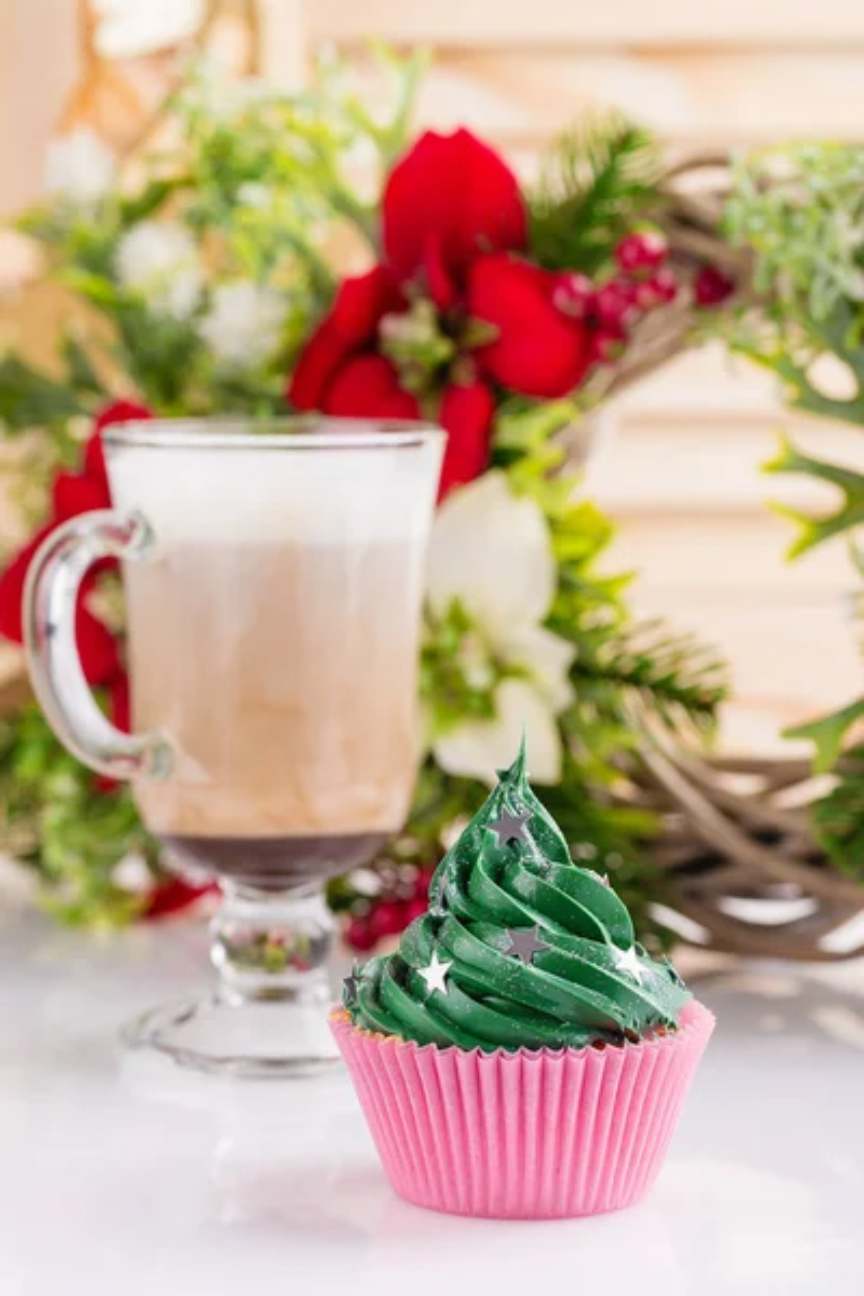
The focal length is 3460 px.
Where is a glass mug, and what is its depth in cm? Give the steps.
Pixel: (251, 690)
Endpoints: (251, 424), (251, 1072)
Apparent size = 1072 - 424 = 648 px
Real size ≈ 14.5 cm
Distance = focal length · real size / apparent size = 3460 · 14.5 / 648 = 77.4 cm
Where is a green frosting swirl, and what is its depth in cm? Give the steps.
Pixel: (517, 947)
Endpoints: (348, 981), (668, 964)
Apparent size = √((668 - 348)² + (981 - 964)²) = 320 px
Real size ≈ 6.0 cm
Distance = focal length · real size / apparent size = 3460 · 6.0 / 320 = 64.9 cm
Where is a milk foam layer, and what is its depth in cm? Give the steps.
Pixel: (275, 495)
Endpoints: (115, 491), (430, 500)
Apparent size = √((430 - 115)² + (500 - 491)²) = 315 px
Real size ≈ 7.0 cm
Distance = focal length · real size / apparent size = 3460 · 7.0 / 315 = 76.9 cm
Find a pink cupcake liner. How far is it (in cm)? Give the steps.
Pixel: (521, 1117)
Endpoints: (370, 1122), (677, 1117)
Apparent size = √((677 - 370)² + (1122 - 1117)²) = 307 px
Real size ≈ 5.7 cm
Distance = focal length · real size / apparent size = 3460 · 5.7 / 307 = 64.2 cm
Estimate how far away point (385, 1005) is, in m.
0.66
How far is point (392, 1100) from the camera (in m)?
0.65
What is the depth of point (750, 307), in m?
0.84
